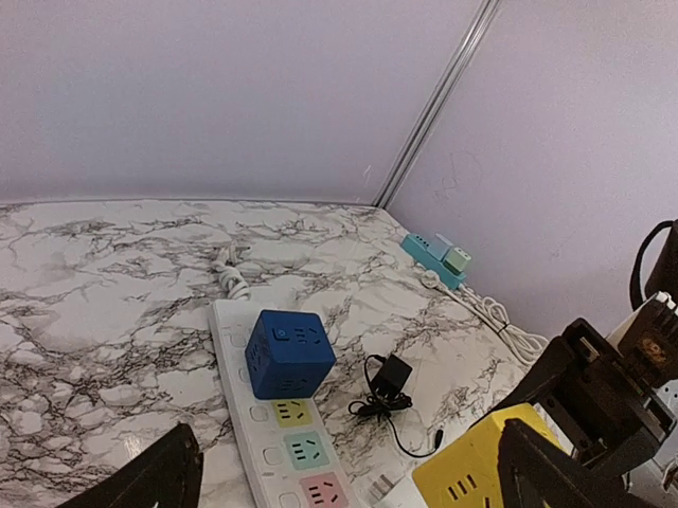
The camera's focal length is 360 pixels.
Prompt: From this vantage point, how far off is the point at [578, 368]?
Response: Around 0.184m.

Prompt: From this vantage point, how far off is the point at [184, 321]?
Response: Around 0.367m.

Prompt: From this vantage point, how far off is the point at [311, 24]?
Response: Around 0.520m.

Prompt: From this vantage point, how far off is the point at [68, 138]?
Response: Around 0.385m.

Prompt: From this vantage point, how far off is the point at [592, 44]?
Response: Around 0.561m.

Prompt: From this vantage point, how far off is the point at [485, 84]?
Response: Around 0.755m.

